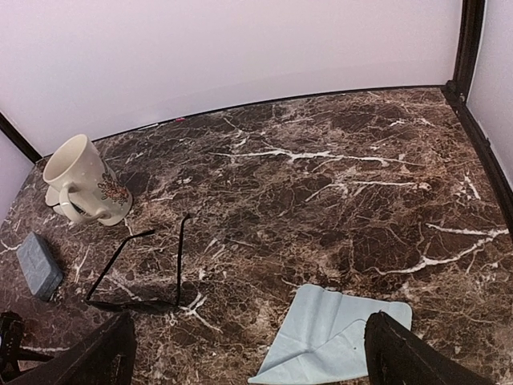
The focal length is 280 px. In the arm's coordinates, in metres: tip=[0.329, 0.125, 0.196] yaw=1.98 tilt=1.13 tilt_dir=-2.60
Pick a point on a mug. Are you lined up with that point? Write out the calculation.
Mug: pixel (91, 194)
Where the gripper would land if lowered vertically: (299, 358)
Offset right in the image ≈ -0.271 m
Offset up in the image ≈ 0.202 m
Image right, in the arm's axes = (cos(yaw), sin(yaw)) = (cos(1.98), sin(1.98)) = (-0.398, 0.917)
Image up, in the arm's axes = (-sin(yaw), cos(yaw)) = (-0.917, -0.398)
Move = offset right × image right + offset up × image up = -0.271 × (-0.398, 0.917) + 0.202 × (-0.917, -0.398) = (-0.077, -0.329) m
Target = tip + move = (0.329, 0.125) + (-0.077, -0.329) = (0.252, -0.204) m
Distance to move = √((-0.077)² + (-0.329)²) = 0.338 m
Lined up (within 0.02 m)? 0.338 ≥ 0.02, so no
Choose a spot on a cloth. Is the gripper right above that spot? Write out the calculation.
Cloth: pixel (317, 345)
Where the gripper would land if lowered vertically: (299, 358)
Offset right in the image ≈ 0.018 m
Offset up in the image ≈ 0.012 m
Image right, in the arm's axes = (cos(yaw), sin(yaw)) = (cos(1.98), sin(1.98)) = (-0.398, 0.917)
Image up, in the arm's axes = (-sin(yaw), cos(yaw)) = (-0.917, -0.398)
Move = offset right × image right + offset up × image up = 0.018 × (-0.398, 0.917) + 0.012 × (-0.917, -0.398) = (-0.018, 0.012) m
Target = tip + move = (0.329, 0.125) + (-0.018, 0.012) = (0.311, 0.137) m
Distance to move = √((-0.018)² + 0.012²) = 0.022 m
Lined up (within 0.02 m)? 0.022 ≥ 0.02, so no
